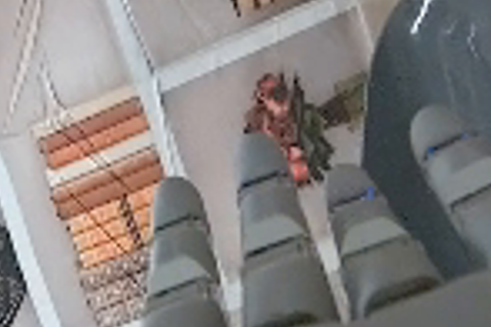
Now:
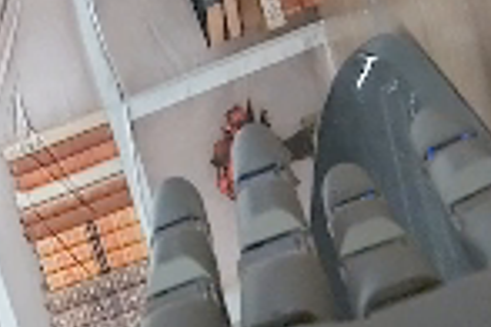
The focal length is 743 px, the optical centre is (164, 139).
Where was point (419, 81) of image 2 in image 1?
[482, 18]
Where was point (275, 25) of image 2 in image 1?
out of view
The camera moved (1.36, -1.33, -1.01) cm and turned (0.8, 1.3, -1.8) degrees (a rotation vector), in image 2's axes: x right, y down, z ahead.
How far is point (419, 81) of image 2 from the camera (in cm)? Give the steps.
Same point in image 1: (482, 18)
Lens distortion: small, but non-square pixels can throw off triangulation
Depth ≈ 26.9 cm
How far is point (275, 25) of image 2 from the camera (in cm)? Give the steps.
Same point in image 1: out of view, so can't triangulate
Depth ≈ 65.2 cm
